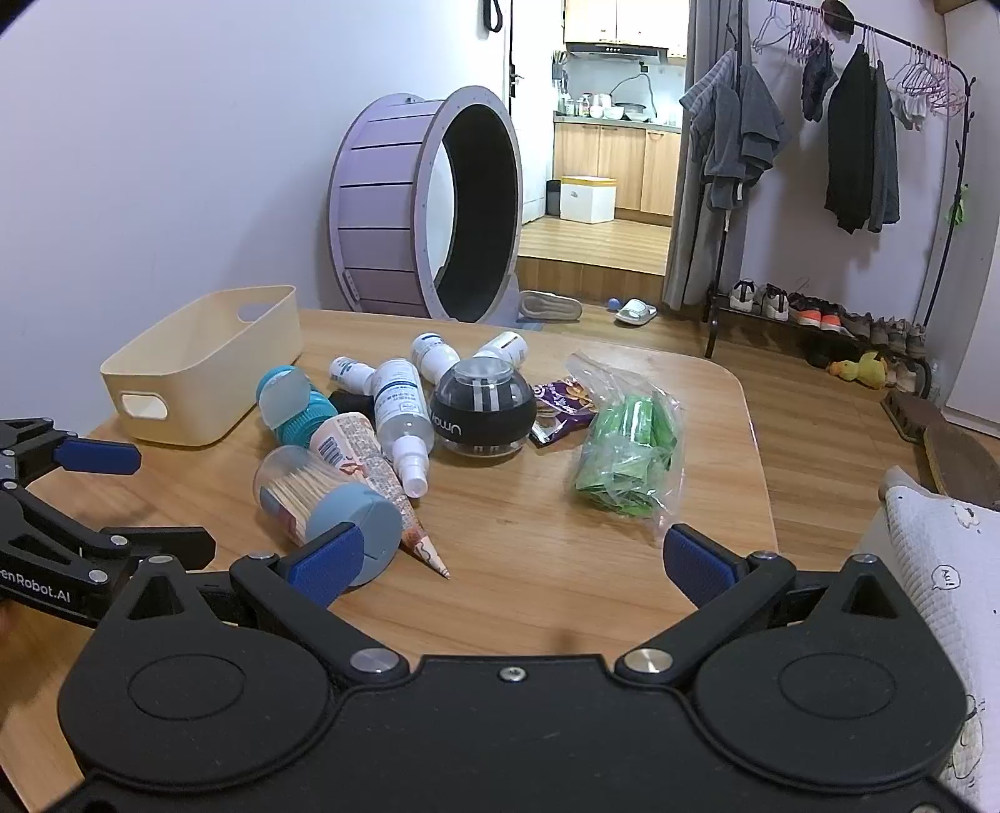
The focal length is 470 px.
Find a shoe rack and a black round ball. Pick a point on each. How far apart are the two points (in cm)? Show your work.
Shoe rack: at (773, 320), depth ~ 157.9 cm
Black round ball: at (485, 413), depth ~ 28.8 cm
Offset across the image ~ 109.0 cm
Depth offset = 157.9 - 28.8 = 129.1 cm
Total distance = sqrt(offset across the image**2 + depth offset**2) = sqrt(109.0**2 + 129.1**2) = 169.0 cm
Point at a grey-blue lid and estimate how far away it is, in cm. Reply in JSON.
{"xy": [325, 501], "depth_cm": 20.5}
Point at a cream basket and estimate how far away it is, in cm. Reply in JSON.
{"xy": [188, 401], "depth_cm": 28.6}
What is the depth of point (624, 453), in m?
0.27
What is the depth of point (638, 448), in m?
0.27
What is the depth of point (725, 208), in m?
1.43
